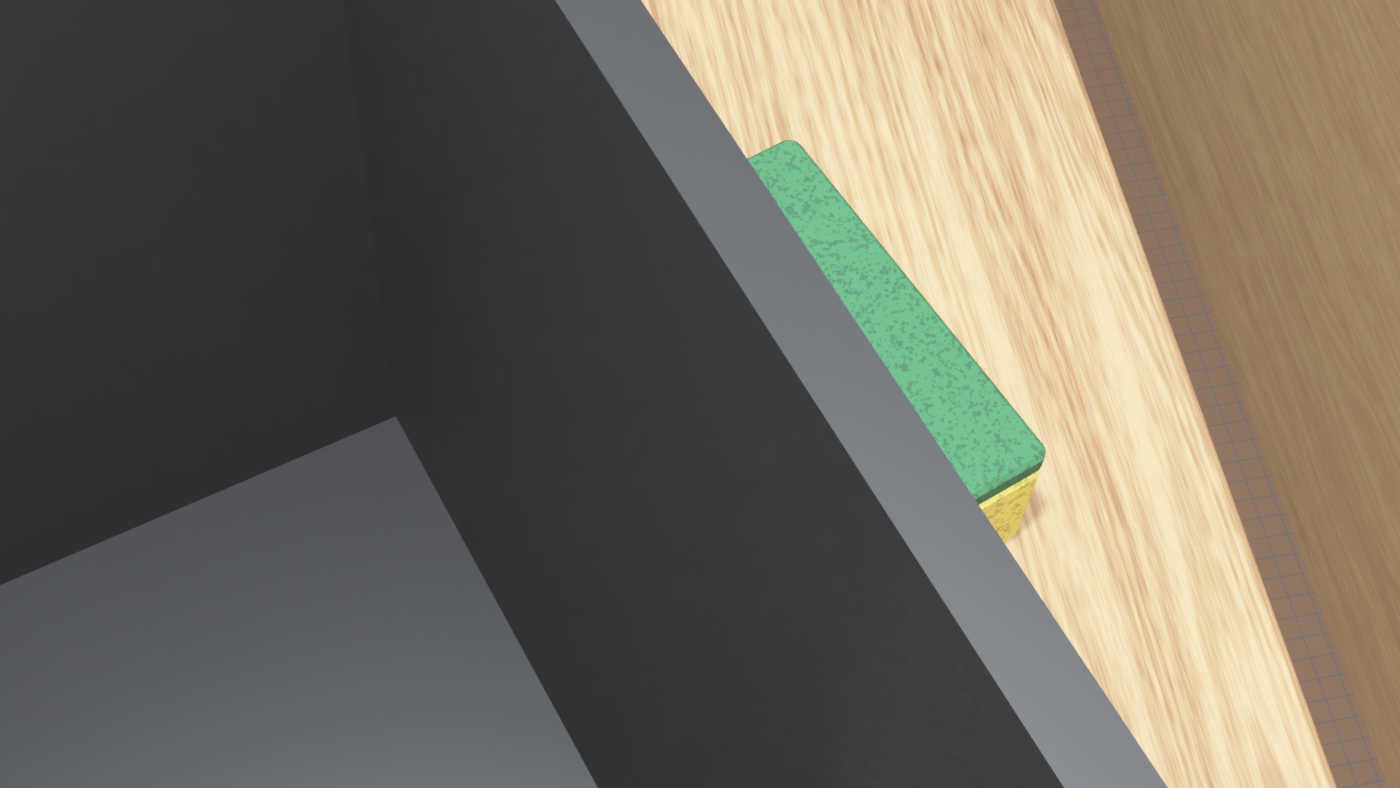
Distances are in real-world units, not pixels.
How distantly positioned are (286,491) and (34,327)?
88 millimetres

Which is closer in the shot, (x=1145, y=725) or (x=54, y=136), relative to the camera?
(x=54, y=136)

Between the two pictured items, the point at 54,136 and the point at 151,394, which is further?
the point at 151,394

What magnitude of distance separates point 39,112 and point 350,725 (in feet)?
0.485

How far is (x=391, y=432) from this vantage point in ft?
1.611

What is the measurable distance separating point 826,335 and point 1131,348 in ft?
0.904

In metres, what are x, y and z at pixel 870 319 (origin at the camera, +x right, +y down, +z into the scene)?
(0.035, -0.015, 0.473)

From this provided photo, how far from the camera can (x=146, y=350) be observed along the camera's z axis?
0.429 m

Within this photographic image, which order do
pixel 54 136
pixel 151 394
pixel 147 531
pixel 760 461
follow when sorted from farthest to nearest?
pixel 147 531
pixel 151 394
pixel 54 136
pixel 760 461

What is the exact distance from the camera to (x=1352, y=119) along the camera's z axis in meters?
1.159

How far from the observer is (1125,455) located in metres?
0.500

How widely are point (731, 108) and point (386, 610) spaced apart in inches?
5.91

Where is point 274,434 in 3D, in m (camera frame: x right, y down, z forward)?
(-0.087, 0.008, 0.475)

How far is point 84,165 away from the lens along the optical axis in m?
0.379

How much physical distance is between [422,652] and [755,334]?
22.6 cm

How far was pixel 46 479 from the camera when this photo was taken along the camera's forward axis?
0.447 metres

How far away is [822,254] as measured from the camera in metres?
0.481

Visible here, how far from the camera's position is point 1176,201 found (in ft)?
4.650

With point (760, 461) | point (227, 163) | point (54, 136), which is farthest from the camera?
point (227, 163)

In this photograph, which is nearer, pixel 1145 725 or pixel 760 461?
pixel 760 461

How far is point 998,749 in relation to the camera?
23.8 centimetres

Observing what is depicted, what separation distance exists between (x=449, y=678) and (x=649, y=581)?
0.127 meters

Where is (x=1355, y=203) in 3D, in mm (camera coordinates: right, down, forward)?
(329, -96, 1170)
